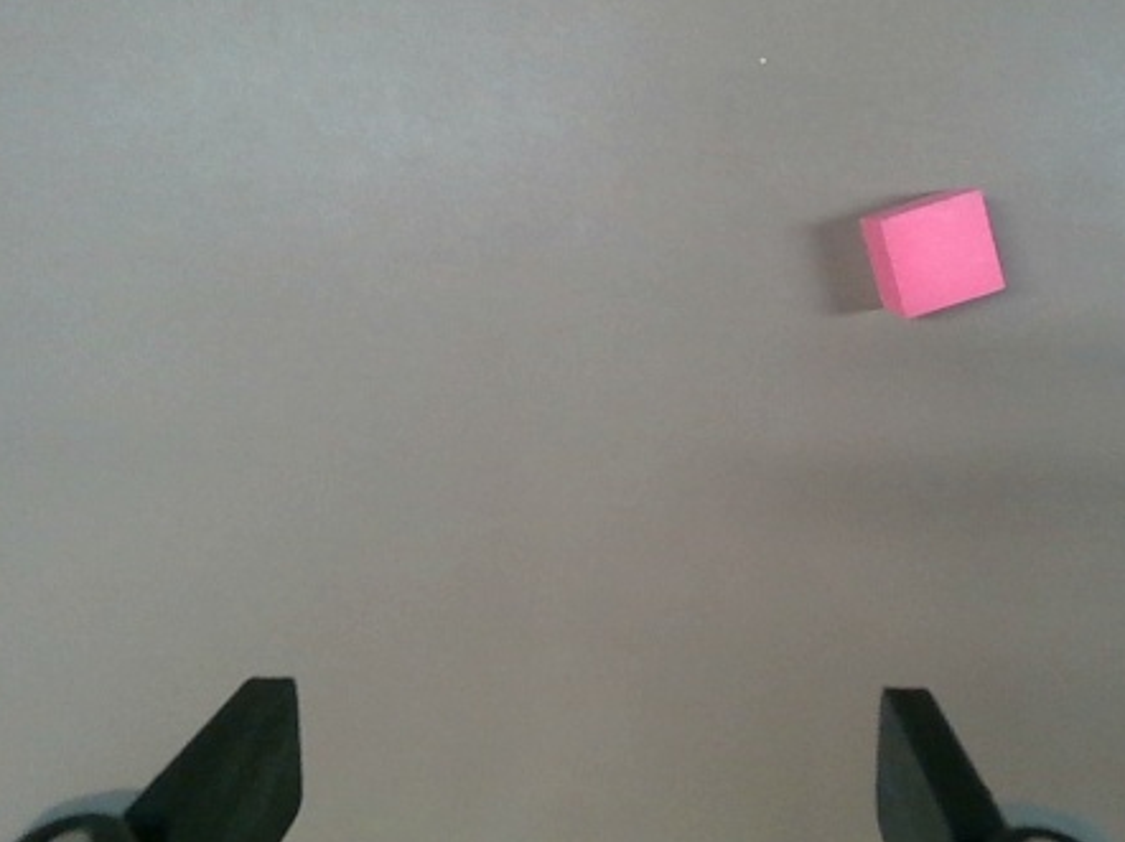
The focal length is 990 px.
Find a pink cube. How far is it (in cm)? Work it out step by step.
Position in the image: (935, 258)
Edge pixels: (918, 198), (948, 306)
Size in pixels = √((948 − 918)² + (306 − 198)²) = 112 px
Actual size ≈ 6.4 cm
Distance = focal length × actual size ÷ size in pixels = 990 × 6.4 ÷ 112 = 56.6 cm
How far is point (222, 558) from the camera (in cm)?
66.7
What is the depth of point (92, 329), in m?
0.642
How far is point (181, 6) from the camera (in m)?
0.606
